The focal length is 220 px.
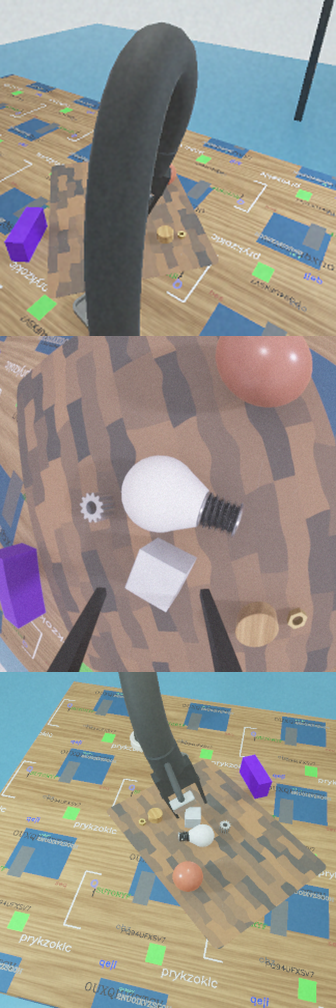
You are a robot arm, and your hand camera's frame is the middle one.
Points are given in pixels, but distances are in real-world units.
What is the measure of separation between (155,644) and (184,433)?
0.214 metres

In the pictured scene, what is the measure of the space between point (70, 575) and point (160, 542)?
133 mm

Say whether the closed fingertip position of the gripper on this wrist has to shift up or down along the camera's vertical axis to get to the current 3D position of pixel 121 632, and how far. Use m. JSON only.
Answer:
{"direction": "down", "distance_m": 0.081}

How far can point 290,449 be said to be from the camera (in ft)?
0.479

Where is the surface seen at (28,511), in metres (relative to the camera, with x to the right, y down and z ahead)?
(-0.186, 0.010, 0.249)

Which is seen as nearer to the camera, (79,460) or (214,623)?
(214,623)

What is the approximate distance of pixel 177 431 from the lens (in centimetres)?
17.4

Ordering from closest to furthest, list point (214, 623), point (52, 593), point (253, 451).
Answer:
point (214, 623) < point (253, 451) < point (52, 593)

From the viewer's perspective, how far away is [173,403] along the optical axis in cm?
17.3

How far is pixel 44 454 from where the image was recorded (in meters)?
0.229

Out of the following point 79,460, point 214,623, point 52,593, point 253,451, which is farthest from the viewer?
point 52,593

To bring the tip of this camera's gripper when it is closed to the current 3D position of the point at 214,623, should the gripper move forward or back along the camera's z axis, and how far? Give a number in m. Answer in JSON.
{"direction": "back", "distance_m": 0.040}

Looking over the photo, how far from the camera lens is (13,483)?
25.8 centimetres

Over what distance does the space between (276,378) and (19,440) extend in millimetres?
307

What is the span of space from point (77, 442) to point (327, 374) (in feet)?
0.815

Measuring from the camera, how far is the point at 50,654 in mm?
284

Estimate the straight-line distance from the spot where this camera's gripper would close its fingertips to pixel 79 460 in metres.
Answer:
0.148

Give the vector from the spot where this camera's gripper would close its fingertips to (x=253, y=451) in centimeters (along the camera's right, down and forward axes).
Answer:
(7.8, -10.6, 0.3)

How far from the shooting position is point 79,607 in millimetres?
235

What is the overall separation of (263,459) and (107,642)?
264 millimetres

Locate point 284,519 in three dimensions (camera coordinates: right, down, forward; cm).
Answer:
(9.0, 1.2, 15.3)

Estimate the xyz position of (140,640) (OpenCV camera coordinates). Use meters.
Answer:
(-0.030, 0.152, 0.209)

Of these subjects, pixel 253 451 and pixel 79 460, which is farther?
pixel 79 460

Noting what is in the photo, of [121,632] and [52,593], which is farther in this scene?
[52,593]

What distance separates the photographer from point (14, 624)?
214 mm

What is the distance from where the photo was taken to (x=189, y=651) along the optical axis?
0.625 feet
